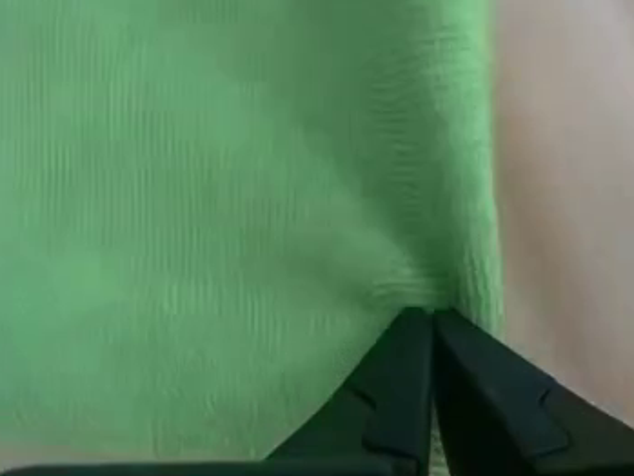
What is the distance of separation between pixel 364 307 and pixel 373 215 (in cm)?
1.8

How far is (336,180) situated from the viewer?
12.1 centimetres

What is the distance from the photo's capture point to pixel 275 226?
12.2 centimetres

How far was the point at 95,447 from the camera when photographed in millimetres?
125

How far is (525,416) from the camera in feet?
0.212

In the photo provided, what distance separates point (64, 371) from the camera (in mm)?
128

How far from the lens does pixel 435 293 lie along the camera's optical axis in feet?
0.372

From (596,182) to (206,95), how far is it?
8.3 centimetres

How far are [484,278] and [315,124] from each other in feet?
0.153

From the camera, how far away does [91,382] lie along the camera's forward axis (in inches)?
4.97

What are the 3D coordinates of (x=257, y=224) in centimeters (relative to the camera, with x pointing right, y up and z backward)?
(-1.2, 0.3, -12.2)

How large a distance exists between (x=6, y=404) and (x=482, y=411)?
10.3cm

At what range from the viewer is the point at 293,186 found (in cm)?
12.2

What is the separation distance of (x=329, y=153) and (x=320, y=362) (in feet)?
0.138

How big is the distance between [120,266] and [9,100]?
45 millimetres

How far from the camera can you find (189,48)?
0.130 meters

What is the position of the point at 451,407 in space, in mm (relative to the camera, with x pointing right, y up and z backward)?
(20, -26, -88)

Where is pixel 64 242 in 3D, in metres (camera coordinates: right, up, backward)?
(-0.053, -0.001, -0.131)
